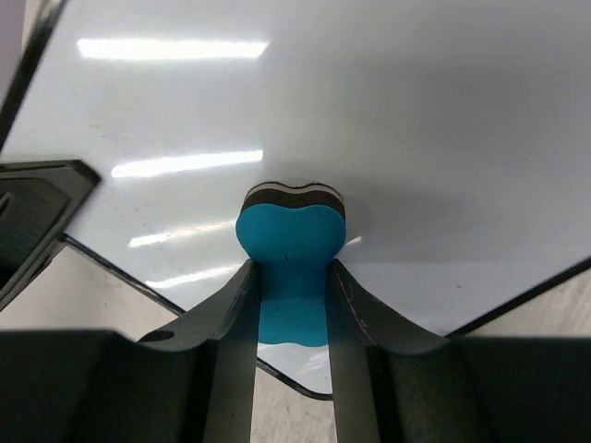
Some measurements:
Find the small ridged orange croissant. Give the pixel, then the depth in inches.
The camera can't see the small ridged orange croissant from here.
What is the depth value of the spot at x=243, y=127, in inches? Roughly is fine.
around 5 inches
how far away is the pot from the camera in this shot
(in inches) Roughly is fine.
I can't see the pot here.
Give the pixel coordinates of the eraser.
x=292, y=242
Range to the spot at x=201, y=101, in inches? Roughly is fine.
around 5 inches
